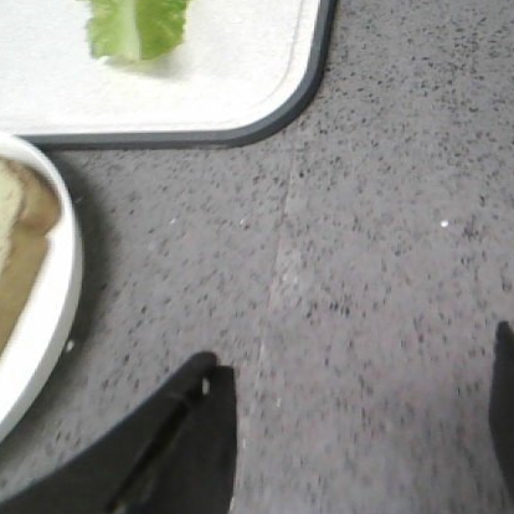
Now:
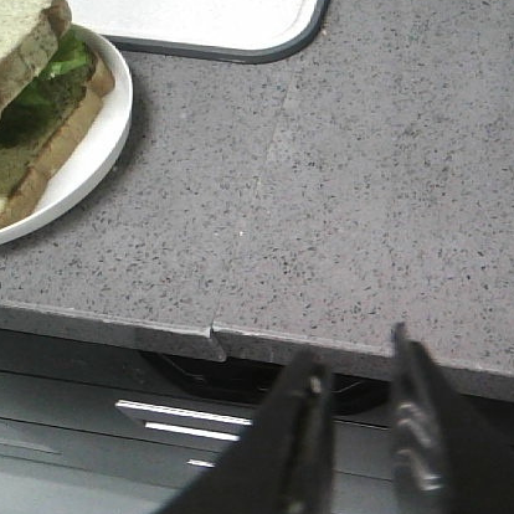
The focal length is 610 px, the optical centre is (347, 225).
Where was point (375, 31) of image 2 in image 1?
[401, 65]
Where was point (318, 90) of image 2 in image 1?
[331, 175]
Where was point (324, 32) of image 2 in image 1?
[330, 79]
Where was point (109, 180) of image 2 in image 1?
[64, 366]
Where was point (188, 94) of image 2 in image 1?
[156, 209]
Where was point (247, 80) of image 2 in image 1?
[233, 173]
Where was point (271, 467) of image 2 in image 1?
on the gripper
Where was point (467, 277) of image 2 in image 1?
out of view
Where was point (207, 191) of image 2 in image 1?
hidden
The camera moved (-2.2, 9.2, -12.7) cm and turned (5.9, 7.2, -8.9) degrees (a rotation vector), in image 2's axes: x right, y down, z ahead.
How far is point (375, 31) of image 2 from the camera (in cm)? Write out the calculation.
Match in image 1: (401, 65)
Lens distortion: small
With the camera's turn undone = (401, 65) rotated by (-5.9, -7.2, 8.9) degrees = (343, 135)
Parallax in y = 135 - 31 = 104 px
Pixels from centre = 135 - 225 = -90 px
Depth = (focal length * move down - pixels from centre * move ahead) / parallax = (610 * 9.2 - (-90) * (-12.7)) / 104 = (5612 - 1143) / 104 = 4469 / 104 = 43.0 cm
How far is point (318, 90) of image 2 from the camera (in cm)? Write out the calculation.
Match in image 1: (331, 175)
Lens distortion: small
With the camera's turn undone = (331, 175) rotated by (-5.9, -7.2, 8.9) degrees = (257, 230)
Parallax in y = 230 - 90 = 140 px
Pixels from centre = 230 - 225 = 5 px
Depth = (focal length * move down - pixels from centre * move ahead) / parallax = (610 * 9.2 - 5 * (-12.7)) / 140 = (5612 - (-63.5)) / 140 = 5675.5 / 140 = 40.5 cm
